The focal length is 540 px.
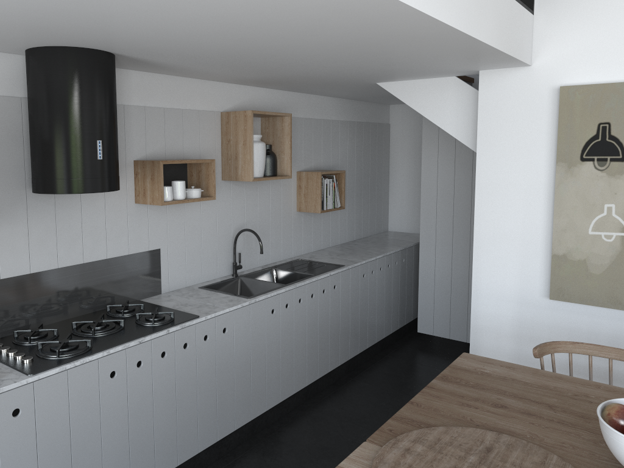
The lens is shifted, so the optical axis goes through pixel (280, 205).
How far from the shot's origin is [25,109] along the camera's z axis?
8.87 ft

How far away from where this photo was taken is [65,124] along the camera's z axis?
98.0 inches

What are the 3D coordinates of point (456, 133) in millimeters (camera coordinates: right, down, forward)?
(1171, -482, 3604)

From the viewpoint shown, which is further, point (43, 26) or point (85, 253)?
point (85, 253)

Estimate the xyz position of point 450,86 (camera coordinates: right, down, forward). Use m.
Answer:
(1.13, -0.79, 3.60)

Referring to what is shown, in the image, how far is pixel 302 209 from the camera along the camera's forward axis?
15.0ft

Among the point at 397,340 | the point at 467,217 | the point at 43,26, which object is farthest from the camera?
the point at 397,340

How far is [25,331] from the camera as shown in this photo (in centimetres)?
266

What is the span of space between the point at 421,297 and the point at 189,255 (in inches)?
93.8

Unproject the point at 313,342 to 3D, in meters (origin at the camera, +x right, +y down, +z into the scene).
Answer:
(0.24, 1.00, 3.91)

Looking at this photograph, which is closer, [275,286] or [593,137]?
[593,137]

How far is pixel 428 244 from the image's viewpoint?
4.89m

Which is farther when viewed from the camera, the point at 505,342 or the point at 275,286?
the point at 275,286

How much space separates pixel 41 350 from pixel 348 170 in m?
3.47

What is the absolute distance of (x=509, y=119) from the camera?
3.24 m

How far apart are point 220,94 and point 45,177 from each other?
1594mm

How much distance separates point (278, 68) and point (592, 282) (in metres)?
2.15

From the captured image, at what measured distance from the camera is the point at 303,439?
3390mm

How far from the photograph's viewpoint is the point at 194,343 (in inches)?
116

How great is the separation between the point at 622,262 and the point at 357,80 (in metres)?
1.96

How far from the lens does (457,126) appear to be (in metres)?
3.59

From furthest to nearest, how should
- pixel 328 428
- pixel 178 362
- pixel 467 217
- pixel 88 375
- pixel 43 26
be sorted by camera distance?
pixel 467 217, pixel 328 428, pixel 178 362, pixel 88 375, pixel 43 26

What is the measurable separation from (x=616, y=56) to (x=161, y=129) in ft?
8.61
